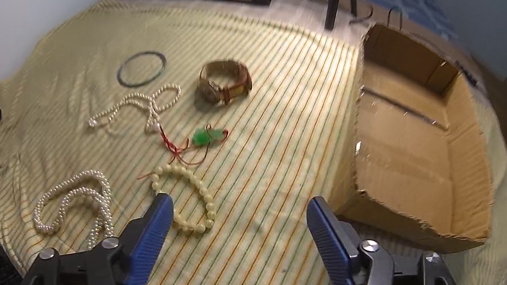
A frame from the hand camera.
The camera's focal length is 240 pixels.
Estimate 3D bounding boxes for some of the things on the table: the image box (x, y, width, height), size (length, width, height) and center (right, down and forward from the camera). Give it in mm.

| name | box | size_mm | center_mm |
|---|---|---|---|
| brown wristwatch | [198, 60, 54, 45] | [61, 56, 20] | [-34, -70, 256] |

